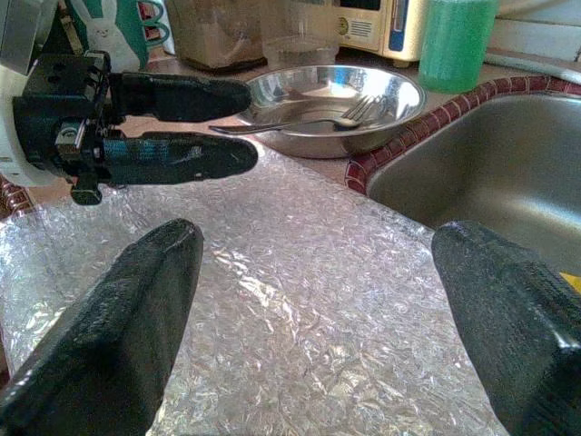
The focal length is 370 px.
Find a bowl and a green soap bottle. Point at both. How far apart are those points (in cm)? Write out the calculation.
Bowl: at (318, 91), depth ≈ 36.1 cm
Green soap bottle: at (458, 26), depth ≈ 33.6 cm
Gap in the image plane ≈ 13.9 cm
Depth gap = 36.1 − 33.6 = 2.5 cm
Distance = √(gap in the image plane² + depth gap²) = √(13.9² + 2.5²) = 14.1 cm
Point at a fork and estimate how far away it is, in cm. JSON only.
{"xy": [356, 113], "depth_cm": 33.3}
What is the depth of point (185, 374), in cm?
13.3
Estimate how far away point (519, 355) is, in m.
0.07
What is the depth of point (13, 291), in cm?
18.4
